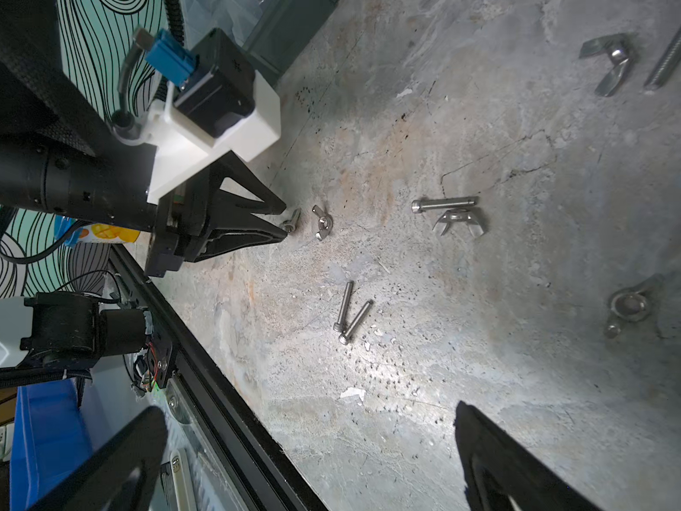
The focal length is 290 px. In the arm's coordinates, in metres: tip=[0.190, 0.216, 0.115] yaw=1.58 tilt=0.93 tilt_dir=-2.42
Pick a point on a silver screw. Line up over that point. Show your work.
Silver screw: at (362, 312)
Going straight down, the gripper lands at: (427, 374)
Error right in the picture ≈ -0.041 m
Error up in the picture ≈ 0.035 m
Picture right, in the arm's axes = (cos(yaw), sin(yaw)) = (cos(1.58), sin(1.58)) = (-0.009, 1.000)
Picture up, in the arm's axes = (-sin(yaw), cos(yaw)) = (-1.000, -0.009)
Move = error right × picture right + error up × picture up = -0.041 × (-0.009, 1.000) + 0.035 × (-1.000, -0.009) = (-0.035, -0.041) m
Goal = tip + move = (0.190, 0.216) + (-0.035, -0.041) = (0.155, 0.175) m
Distance to move = √((-0.035)² + (-0.041)²) = 0.054 m
Lined up already (within 0.02 m)? 0.054 ≥ 0.02, so no
